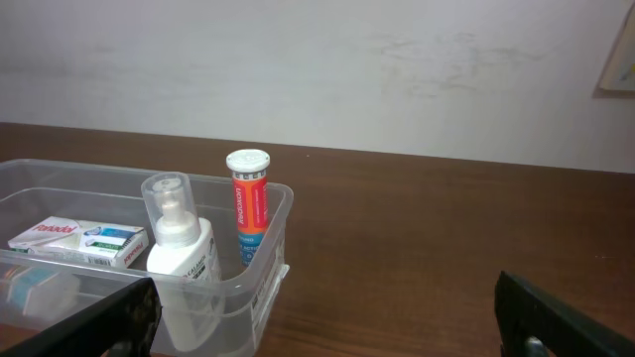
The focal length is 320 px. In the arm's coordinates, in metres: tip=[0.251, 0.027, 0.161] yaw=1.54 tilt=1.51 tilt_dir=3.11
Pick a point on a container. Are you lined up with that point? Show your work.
Container: at (268, 258)
Where the gripper would land if lowered vertically: below the picture
Gap right in the picture ≈ -0.033 m
Gap up in the picture ≈ 0.105 m
Picture right, in the arm's axes = (cos(yaw), sin(yaw)) = (cos(1.54), sin(1.54)) = (0.031, 1.000)
Picture up, in the arm's axes = (-sin(yaw), cos(yaw)) = (-1.000, 0.031)
Move = gap right × picture right + gap up × picture up = -0.033 × (0.031, 1.000) + 0.105 × (-1.000, 0.031) = (-0.106, -0.030) m
Target = tip + move = (0.251, 0.027) + (-0.106, -0.030) = (0.145, -0.003) m
Length of the move = √((-0.106)² + (-0.030)²) = 0.110 m
Lined up (within 0.02 m)? 0.110 ≥ 0.02, so no
